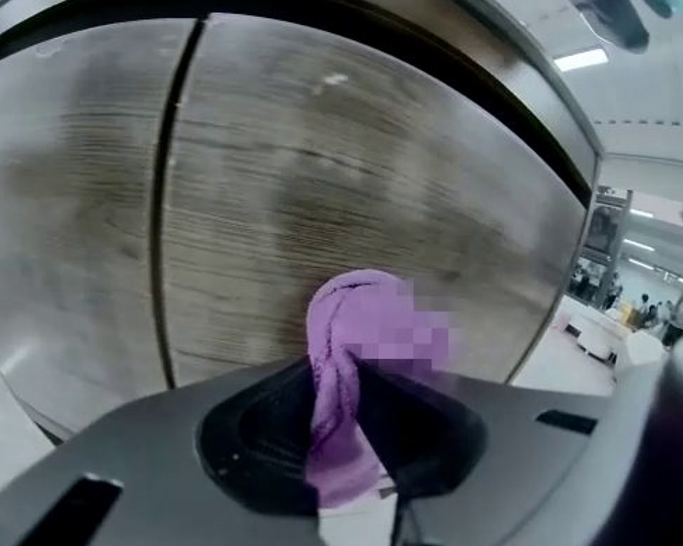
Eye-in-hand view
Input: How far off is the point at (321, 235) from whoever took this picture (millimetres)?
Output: 107 millimetres
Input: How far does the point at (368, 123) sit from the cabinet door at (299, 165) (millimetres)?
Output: 41 millimetres
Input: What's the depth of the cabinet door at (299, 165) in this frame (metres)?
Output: 0.091 metres
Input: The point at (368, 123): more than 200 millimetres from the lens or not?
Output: no
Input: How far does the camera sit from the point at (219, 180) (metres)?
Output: 0.085 metres
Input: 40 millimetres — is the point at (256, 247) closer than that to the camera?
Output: no
